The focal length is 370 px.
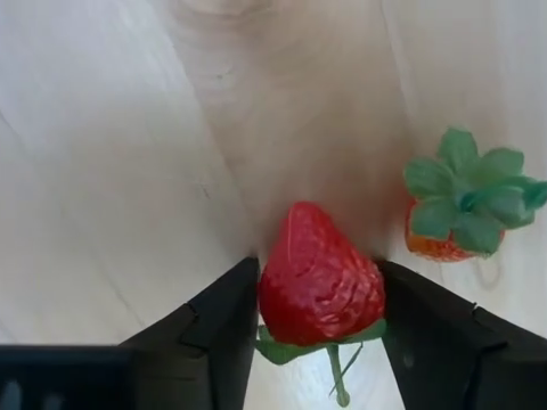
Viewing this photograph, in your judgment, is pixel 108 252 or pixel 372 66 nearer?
pixel 372 66

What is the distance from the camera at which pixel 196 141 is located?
3.52 inches

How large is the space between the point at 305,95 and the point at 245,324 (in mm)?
53

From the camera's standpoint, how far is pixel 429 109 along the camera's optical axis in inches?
3.35

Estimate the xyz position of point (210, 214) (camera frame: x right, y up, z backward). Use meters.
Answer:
(-0.017, -0.003, -0.098)

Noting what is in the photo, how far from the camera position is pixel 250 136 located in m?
0.089

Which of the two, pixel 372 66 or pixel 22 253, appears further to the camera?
pixel 22 253

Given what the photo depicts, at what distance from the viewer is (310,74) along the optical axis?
0.083m

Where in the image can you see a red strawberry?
(318,279)

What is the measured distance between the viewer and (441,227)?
8.0 centimetres

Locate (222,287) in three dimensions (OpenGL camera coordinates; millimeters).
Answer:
(-11, -19, -83)

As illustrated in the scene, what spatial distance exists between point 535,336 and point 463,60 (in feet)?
0.188

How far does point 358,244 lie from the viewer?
10.1cm

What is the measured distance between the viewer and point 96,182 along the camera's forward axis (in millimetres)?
95

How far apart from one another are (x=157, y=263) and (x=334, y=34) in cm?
7.5

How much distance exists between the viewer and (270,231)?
0.100 meters

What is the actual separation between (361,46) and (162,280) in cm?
8.1
